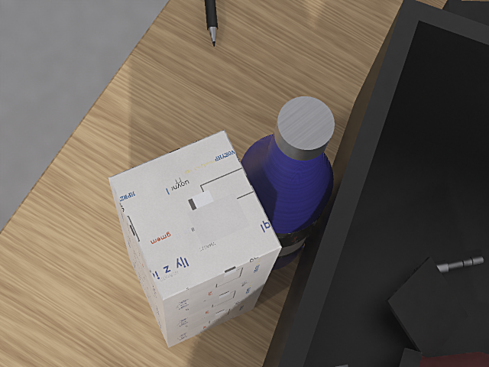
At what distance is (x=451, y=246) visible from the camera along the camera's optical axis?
679 millimetres

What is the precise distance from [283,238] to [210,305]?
0.066m

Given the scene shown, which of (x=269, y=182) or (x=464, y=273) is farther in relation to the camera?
(x=464, y=273)

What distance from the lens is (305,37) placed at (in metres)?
0.728

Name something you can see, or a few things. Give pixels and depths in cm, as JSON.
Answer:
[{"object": "box", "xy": [195, 235], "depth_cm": 46.4}]

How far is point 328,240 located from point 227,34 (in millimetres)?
280

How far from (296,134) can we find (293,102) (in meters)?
0.018

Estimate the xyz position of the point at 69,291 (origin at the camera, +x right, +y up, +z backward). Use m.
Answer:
(-0.131, -0.081, -0.651)

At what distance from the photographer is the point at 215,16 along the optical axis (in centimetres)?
72.0

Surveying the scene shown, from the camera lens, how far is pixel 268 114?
27.77 inches

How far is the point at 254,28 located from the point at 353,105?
106 millimetres

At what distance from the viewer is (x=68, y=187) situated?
676mm

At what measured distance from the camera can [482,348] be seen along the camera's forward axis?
65.7 cm

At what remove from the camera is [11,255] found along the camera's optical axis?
2.154ft

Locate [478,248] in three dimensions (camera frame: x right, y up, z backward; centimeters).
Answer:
(18.2, -5.0, -68.0)

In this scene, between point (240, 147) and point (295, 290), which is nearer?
point (295, 290)

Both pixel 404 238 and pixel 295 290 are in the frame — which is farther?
pixel 404 238

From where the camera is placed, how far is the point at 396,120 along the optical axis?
0.689 metres
